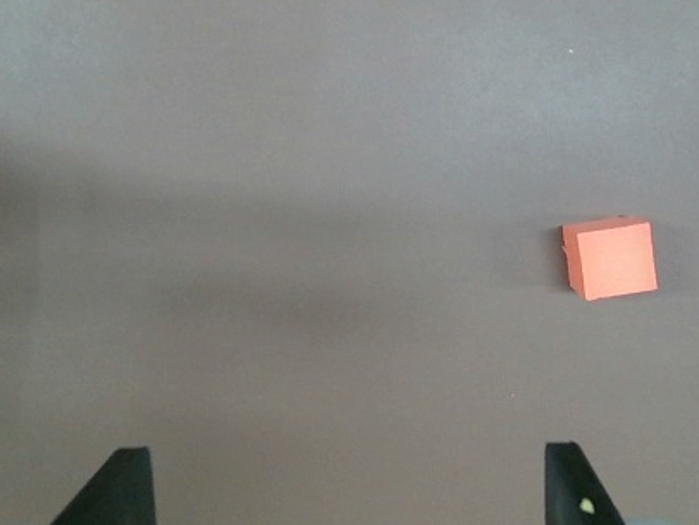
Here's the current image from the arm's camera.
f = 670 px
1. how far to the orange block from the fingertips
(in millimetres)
~442 mm
